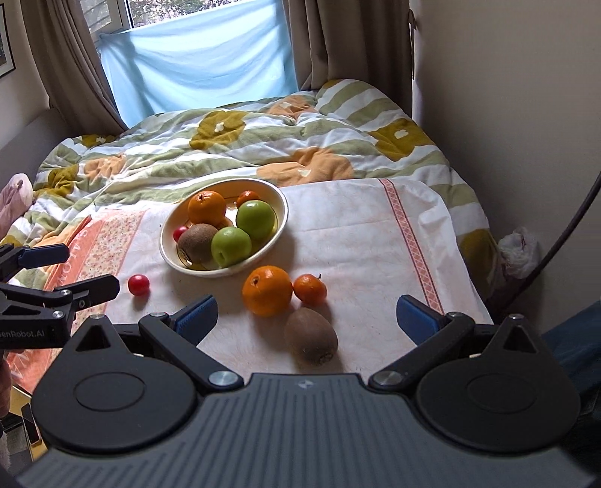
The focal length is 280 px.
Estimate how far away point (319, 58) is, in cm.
112.1
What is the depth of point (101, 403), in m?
0.038
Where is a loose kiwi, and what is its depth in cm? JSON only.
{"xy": [311, 336], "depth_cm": 26.2}
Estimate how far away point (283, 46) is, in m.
1.325
